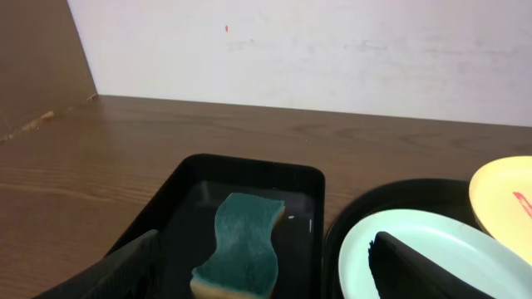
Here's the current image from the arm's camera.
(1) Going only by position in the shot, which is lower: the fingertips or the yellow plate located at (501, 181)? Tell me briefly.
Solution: The fingertips are lower in the shot.
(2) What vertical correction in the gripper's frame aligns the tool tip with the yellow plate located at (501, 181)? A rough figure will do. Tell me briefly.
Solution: It's 11cm down in the gripper's frame.
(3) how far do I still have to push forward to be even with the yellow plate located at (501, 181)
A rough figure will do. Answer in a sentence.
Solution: Counting only the direction the gripper points, the yellow plate located at (501, 181) is ahead of the jaw tips by 22cm.
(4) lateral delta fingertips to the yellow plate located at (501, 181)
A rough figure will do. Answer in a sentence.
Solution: Measured left/right from the fingertips, the yellow plate located at (501, 181) sits 30cm right.
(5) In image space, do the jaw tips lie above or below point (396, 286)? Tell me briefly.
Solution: In the photo, the jaw tips are above point (396, 286).
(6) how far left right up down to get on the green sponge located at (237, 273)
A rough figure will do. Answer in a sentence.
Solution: The sideways and vertical offset from the gripper's axis to the green sponge located at (237, 273) is 3cm left and 13cm down.
